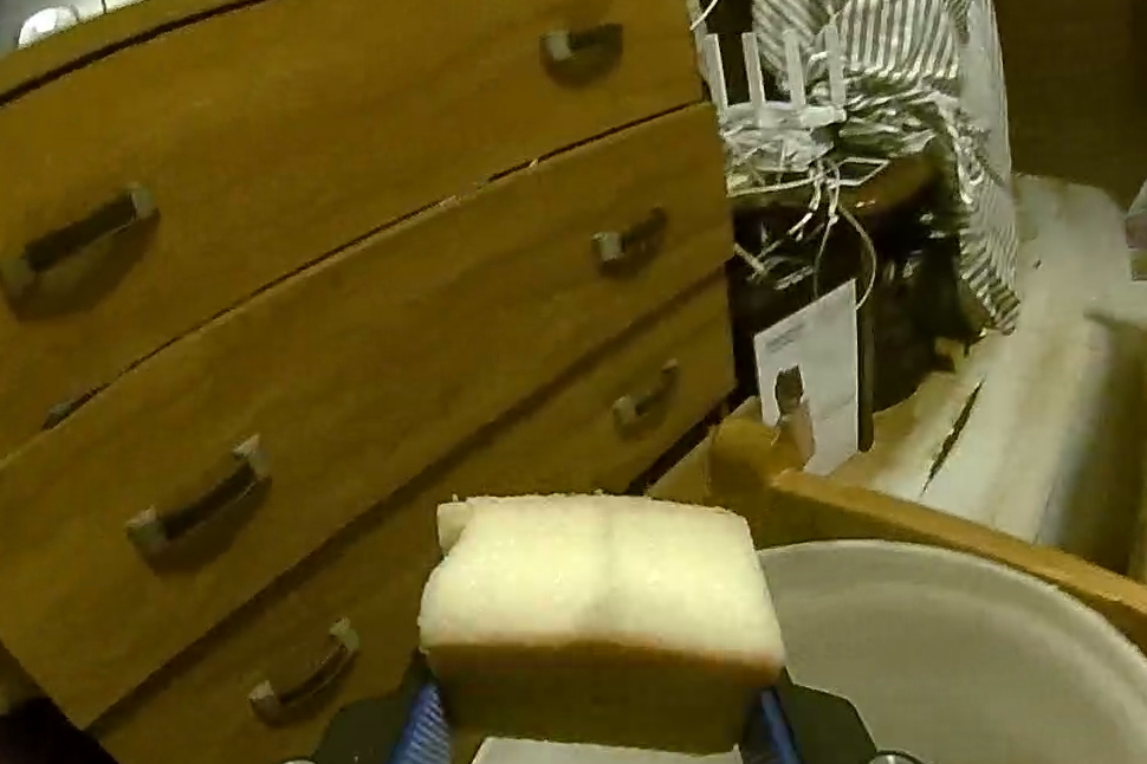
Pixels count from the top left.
> If this scene were split into depth-ordered layers for compositing, would the layer for the sponge sit below the layer for the router?
no
> If the arm must approach the sponge from the side without crossing over the router in the image, should it come from the left or right?
left
> If a spotlight sweeping sideways lit the router first and then the sponge, which way was it moving, left or right?
left
> If you spun the picture half a turn, which of the sponge or the router would sit lower in the frame?
the router
> Switching sharp focus from the router to the sponge, should the focus distance move nearer or farther?
nearer
> Using top-left origin pixel coordinates, which of the router or the sponge has the maximum vertical coordinate?
the sponge
